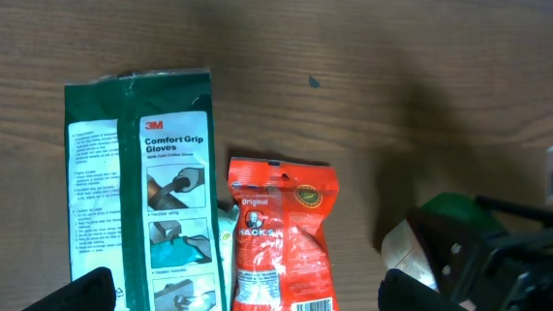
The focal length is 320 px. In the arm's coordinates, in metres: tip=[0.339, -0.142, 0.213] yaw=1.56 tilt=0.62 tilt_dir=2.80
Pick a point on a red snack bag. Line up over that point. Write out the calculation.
Red snack bag: pixel (285, 192)
Spot straight below the gripper: (196, 239)
Gap right in the image: about 0.084 m
Gap up in the image: about 0.043 m
Image right, in the arm's axes = (cos(yaw), sin(yaw)) = (cos(1.56), sin(1.56)) = (0.011, 1.000)
Image up, in the arm's axes = (-sin(yaw), cos(yaw)) = (-1.000, 0.011)
Move = gap right * image right + gap up * image up = 0.084 * (0.011, 1.000) + 0.043 * (-1.000, 0.011) = (-0.042, 0.084) m
Target = tip + move = (0.339, -0.142) + (-0.042, 0.084) = (0.297, -0.058) m
Distance to move = sqrt((-0.042)^2 + 0.084^2) = 0.094 m
Lined up to begin with (within 0.02 m)? 0.094 >= 0.02, so no
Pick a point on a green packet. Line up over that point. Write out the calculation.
Green packet: pixel (138, 115)
Spot straight below the gripper: (196, 239)
Gap right in the image: about -0.054 m
Gap up in the image: about 0.108 m
Image right, in the arm's axes = (cos(yaw), sin(yaw)) = (cos(1.56), sin(1.56)) = (0.011, 1.000)
Image up, in the arm's axes = (-sin(yaw), cos(yaw)) = (-1.000, 0.011)
Move = gap right * image right + gap up * image up = -0.054 * (0.011, 1.000) + 0.108 * (-1.000, 0.011) = (-0.109, -0.053) m
Target = tip + move = (0.339, -0.142) + (-0.109, -0.053) = (0.230, -0.195) m
Distance to move = sqrt((-0.109)^2 + (-0.053)^2) = 0.121 m
Lined up to begin with (within 0.02 m)? 0.121 >= 0.02, so no
